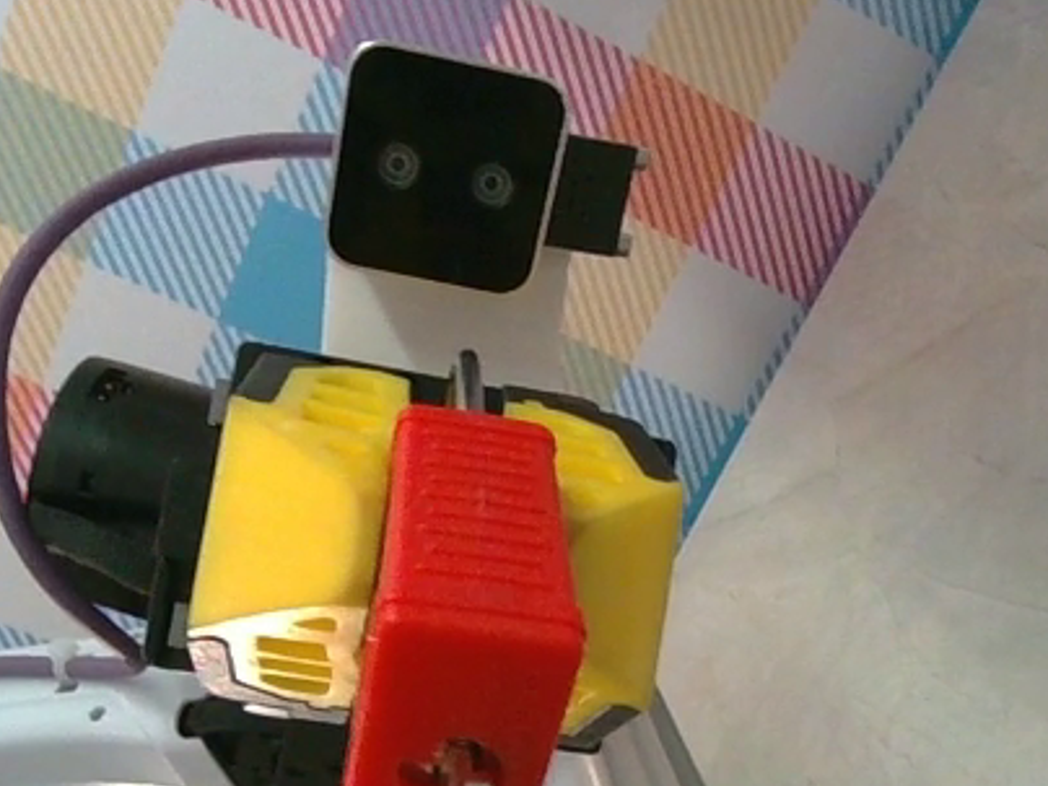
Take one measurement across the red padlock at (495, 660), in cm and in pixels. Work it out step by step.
Real size ≈ 2.0 cm
Edges: (368, 640), (575, 673)
Size in the image = √((575 - 368)² + (673 - 640)²) = 210 px
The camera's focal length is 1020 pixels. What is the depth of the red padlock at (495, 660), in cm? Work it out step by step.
Distance = focal length · real size / size in the image = 1020 · 2.0 / 210 = 9.7 cm
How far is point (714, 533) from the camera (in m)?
0.64
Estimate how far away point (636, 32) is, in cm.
63.0
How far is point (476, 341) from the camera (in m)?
0.21
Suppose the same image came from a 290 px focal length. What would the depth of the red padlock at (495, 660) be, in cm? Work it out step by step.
Distance = focal length · real size / size in the image = 290 · 2.0 / 210 = 2.8 cm
